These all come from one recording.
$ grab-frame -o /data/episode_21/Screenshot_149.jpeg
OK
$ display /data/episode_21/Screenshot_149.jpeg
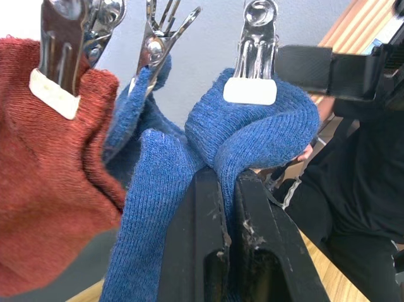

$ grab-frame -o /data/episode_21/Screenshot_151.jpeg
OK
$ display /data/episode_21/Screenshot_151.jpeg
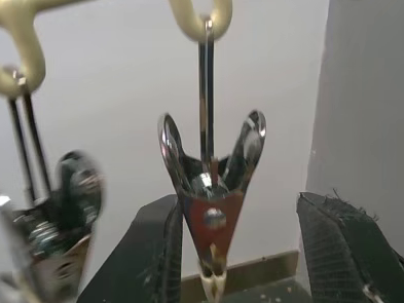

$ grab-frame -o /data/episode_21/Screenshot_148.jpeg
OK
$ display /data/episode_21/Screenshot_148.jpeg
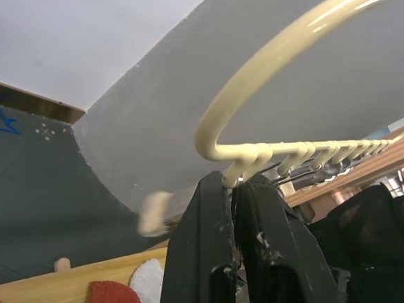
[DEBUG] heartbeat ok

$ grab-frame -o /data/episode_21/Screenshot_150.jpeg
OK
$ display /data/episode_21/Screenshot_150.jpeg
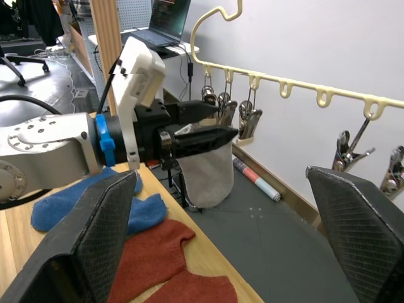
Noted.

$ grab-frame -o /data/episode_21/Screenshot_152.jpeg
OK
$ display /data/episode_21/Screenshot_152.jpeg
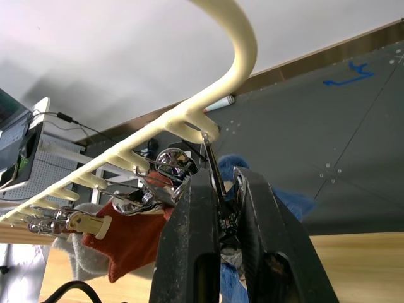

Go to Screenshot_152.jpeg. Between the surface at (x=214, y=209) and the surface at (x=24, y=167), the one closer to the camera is the surface at (x=214, y=209).
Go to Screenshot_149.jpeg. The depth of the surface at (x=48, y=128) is 10.2 cm.
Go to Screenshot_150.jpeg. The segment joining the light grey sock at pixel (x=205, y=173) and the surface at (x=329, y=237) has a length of 19.6 cm.
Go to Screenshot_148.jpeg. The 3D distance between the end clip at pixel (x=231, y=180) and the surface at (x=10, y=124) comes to 107.3 cm.
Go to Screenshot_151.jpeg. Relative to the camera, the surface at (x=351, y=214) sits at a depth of 8.1 cm.
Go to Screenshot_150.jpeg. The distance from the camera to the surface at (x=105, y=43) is 49.0 cm.
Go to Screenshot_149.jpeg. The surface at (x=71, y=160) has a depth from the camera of 10.1 cm.
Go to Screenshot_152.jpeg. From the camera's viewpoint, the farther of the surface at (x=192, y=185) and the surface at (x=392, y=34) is the surface at (x=392, y=34).
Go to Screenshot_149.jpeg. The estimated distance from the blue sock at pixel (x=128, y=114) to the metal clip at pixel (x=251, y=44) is 5.9 cm.
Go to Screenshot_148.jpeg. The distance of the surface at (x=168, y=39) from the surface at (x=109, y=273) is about 81.7 cm.
